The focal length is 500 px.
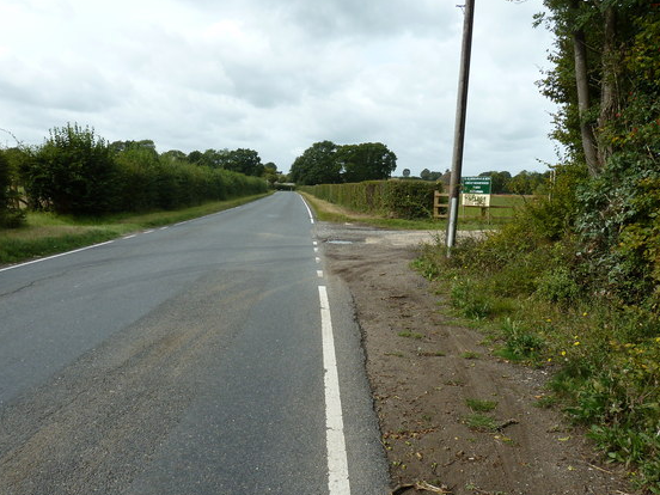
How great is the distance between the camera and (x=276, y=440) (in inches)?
147

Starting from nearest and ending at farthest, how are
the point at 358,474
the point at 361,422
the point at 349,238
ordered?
the point at 358,474 → the point at 361,422 → the point at 349,238

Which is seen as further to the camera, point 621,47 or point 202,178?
point 202,178

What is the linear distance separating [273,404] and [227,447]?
2.55ft

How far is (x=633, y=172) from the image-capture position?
6.44 metres

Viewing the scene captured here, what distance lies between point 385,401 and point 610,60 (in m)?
6.50

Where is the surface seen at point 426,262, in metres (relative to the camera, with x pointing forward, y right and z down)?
(11.89, 2.27, 0.36)

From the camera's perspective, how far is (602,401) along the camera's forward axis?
162 inches

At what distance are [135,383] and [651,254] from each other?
18.0 ft

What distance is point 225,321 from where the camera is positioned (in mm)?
7019

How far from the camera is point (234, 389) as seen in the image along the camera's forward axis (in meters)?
4.67

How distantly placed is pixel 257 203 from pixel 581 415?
170 feet

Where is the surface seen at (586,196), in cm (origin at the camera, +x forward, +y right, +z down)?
(722, 365, -72)

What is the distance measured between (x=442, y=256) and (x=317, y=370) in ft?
23.6

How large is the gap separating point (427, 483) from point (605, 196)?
209 inches

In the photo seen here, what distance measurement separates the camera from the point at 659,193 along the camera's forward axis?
18.3 feet

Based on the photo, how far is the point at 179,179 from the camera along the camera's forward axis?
35665 millimetres

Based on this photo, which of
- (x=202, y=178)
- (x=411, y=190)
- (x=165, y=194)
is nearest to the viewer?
(x=411, y=190)

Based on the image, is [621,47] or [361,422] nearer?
[361,422]

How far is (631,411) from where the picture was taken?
12.7 feet

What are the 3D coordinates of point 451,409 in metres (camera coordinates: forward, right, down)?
(4.37, 1.06, 1.42)

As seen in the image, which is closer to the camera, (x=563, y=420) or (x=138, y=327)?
(x=563, y=420)

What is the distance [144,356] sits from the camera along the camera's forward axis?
5461 millimetres
